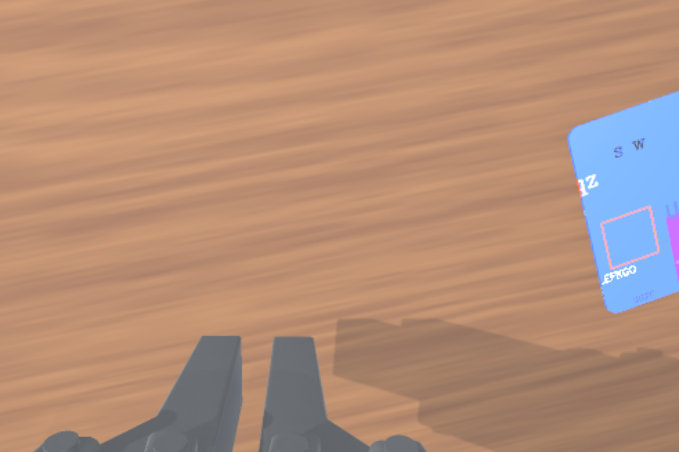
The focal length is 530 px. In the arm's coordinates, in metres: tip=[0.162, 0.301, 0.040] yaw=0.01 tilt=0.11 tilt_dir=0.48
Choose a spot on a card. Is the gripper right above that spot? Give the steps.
Card: pixel (667, 190)
Spot straight below the gripper: (257, 320)
Error right in the picture ≈ 0.109 m
Error up in the picture ≈ 0.035 m
Picture right, in the arm's axes = (cos(yaw), sin(yaw)) = (cos(0.01), sin(0.01)) = (1.000, 0.010)
Picture up, in the arm's axes = (-sin(yaw), cos(yaw)) = (-0.010, 1.000)
Move = error right × picture right + error up × picture up = 0.109 × (1.000, 0.010) + 0.035 × (-0.010, 1.000) = (0.109, 0.036) m
New position = tip + move = (0.162, 0.301) + (0.109, 0.036) = (0.271, 0.337) m
Length of the move = √(0.109² + 0.036²) = 0.115 m
Lined up (within 0.02 m)? 0.115 ≥ 0.02, so no
